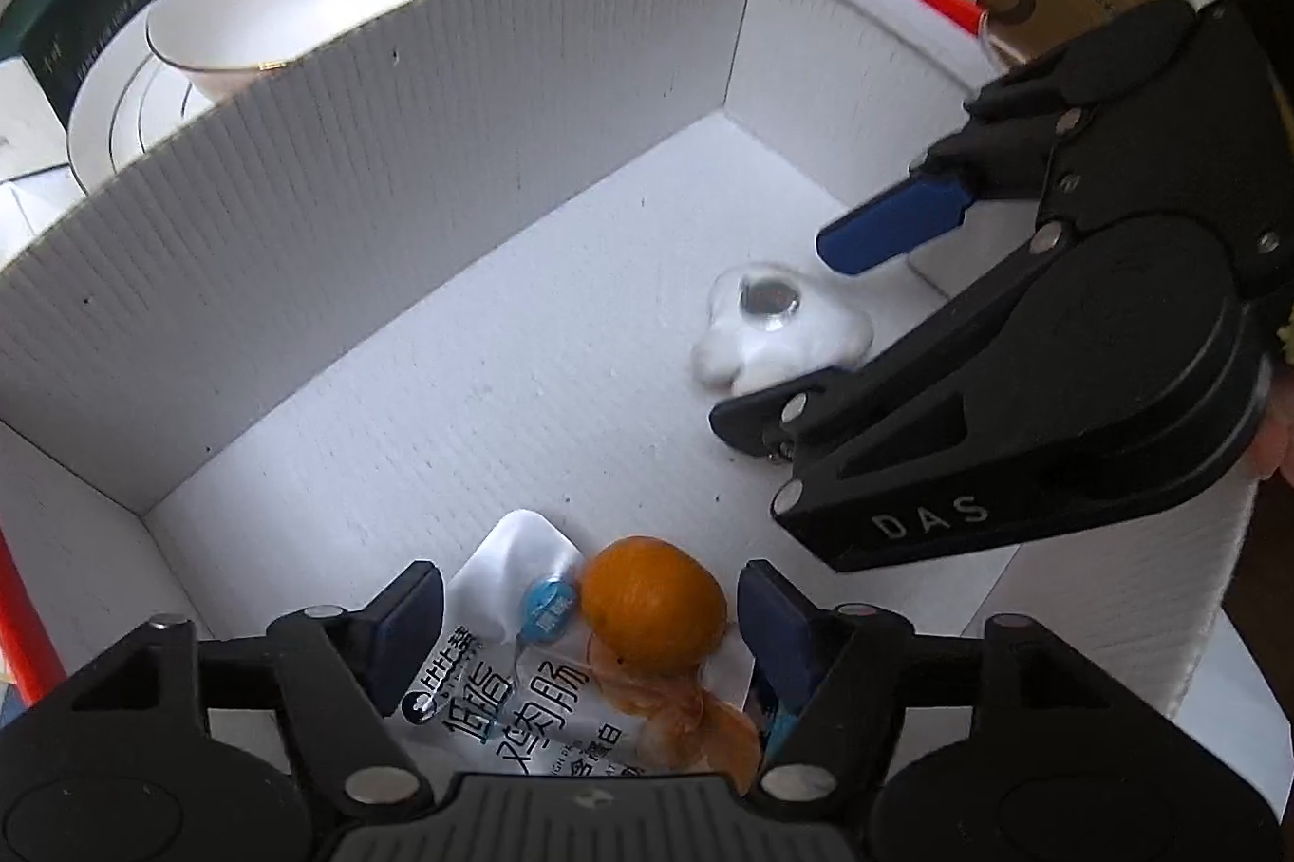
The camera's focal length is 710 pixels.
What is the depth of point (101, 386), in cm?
14.9
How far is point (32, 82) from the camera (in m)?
0.215
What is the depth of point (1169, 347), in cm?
6.7
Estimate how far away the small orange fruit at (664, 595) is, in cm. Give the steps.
Physical size ≈ 2.6 cm
Opposite edges: (608, 647), (698, 564)
Size in pixels = √((698 - 608)² + (647 - 564)²) = 122 px
Distance from the camera = focal length × physical size / size in pixels = 710 × 2.6 / 122 = 15.1 cm
